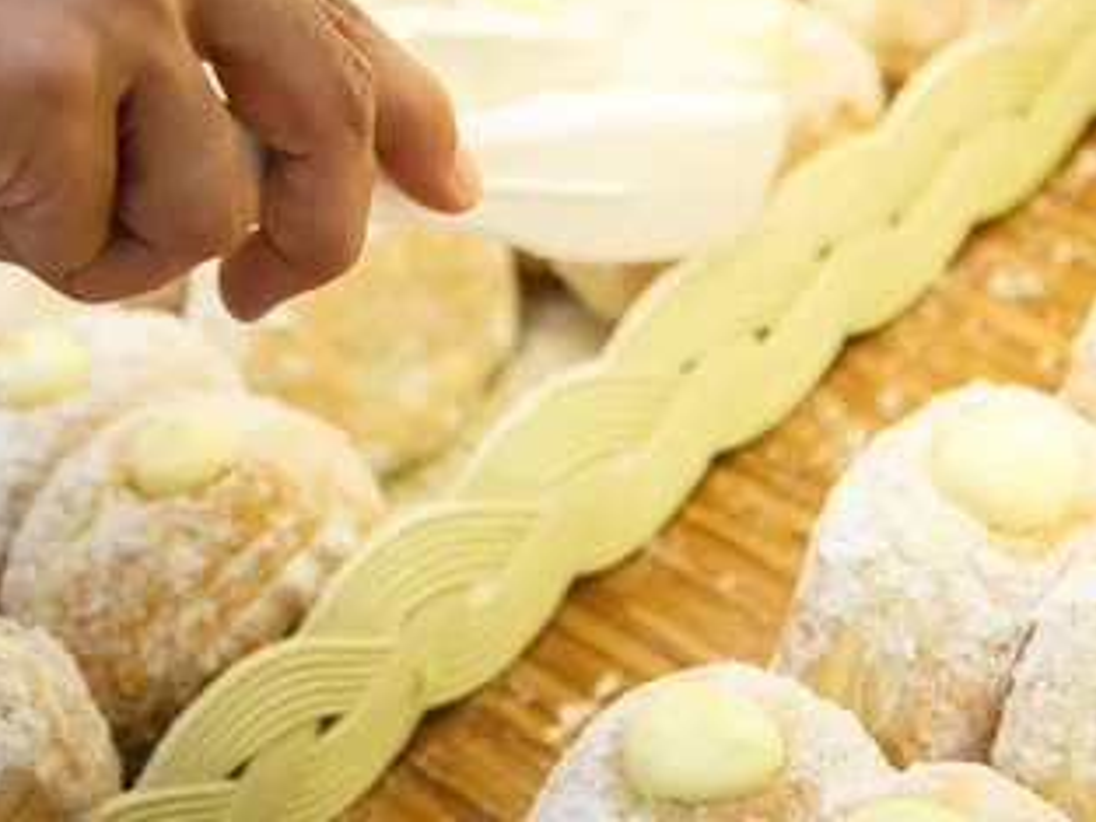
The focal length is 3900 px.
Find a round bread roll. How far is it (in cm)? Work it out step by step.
Position in the image: (187, 547)
Endpoints: (61, 641), (337, 431)
Apparent size = √((337 − 61)² + (641 − 431)²) = 347 px
Real size ≈ 6.1 cm
Distance = focal length × real size ÷ apparent size = 3900 × 6.1 ÷ 347 = 68.6 cm
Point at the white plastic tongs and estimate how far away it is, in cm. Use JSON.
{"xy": [576, 145], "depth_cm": 69.5}
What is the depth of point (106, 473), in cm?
69.2
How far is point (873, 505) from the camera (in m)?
0.654
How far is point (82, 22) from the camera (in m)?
0.522
